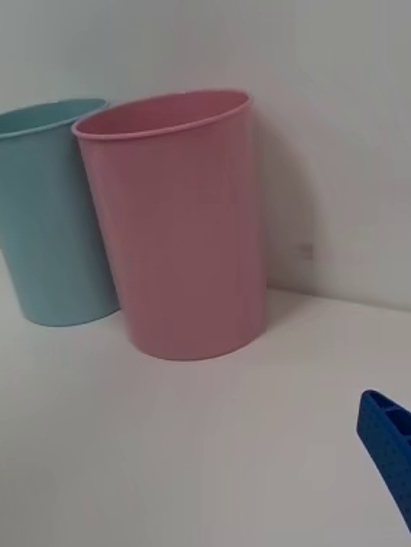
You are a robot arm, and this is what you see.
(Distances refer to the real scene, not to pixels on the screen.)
what is distance between point 201,319 and point 183,196
Approx. 12.0 centimeters

camera to point 201,319 distance pls
Approx. 52.5 centimeters

Is point 350,201 or point 25,313 the nearer one?
Point 350,201

